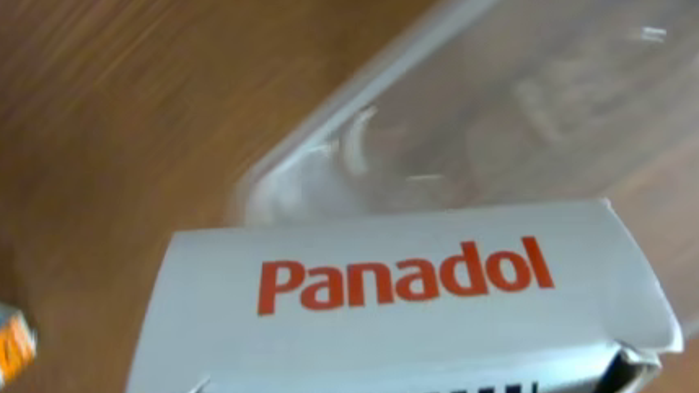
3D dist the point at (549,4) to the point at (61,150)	10 in
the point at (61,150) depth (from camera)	11 in
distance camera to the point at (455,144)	10 in
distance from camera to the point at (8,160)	11 in
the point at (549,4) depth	9 in
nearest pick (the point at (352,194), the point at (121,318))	the point at (352,194)
